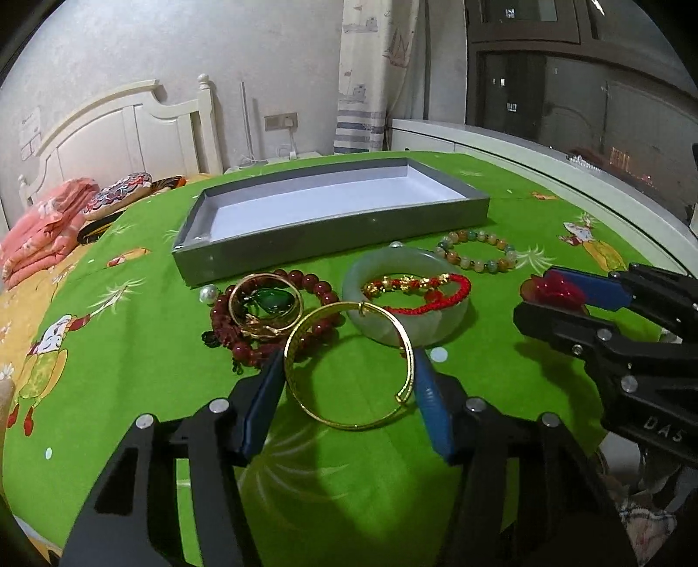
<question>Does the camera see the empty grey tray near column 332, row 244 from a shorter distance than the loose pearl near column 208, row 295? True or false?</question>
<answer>False.</answer>
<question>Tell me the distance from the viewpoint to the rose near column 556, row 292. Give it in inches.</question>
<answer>About 4.0 in from the camera.</answer>
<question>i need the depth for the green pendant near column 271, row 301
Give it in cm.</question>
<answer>The green pendant near column 271, row 301 sits about 16.6 cm away.</answer>
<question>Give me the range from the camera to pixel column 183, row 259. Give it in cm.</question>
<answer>Estimated at 17.2 cm.</answer>
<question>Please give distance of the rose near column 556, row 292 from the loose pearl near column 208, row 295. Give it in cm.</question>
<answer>Close to 21.0 cm.</answer>
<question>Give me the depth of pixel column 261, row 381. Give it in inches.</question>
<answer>Pixel column 261, row 381 sits about 3.5 in away.</answer>
